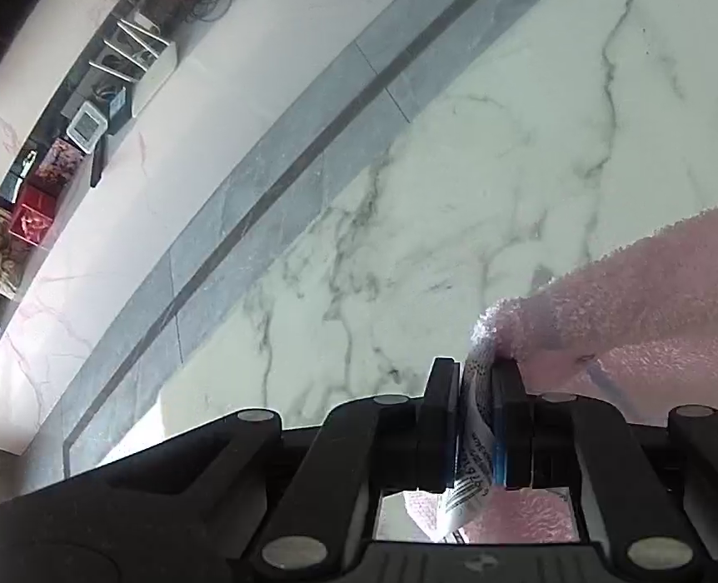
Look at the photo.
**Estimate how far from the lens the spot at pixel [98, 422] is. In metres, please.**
around 1.690 metres

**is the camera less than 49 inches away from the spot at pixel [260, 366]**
yes

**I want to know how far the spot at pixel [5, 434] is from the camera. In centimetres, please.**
around 206.6 centimetres

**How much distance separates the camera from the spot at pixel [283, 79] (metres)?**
around 1.422 metres

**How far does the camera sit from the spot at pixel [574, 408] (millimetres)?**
around 98 millimetres

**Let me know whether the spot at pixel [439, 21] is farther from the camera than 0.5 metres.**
yes

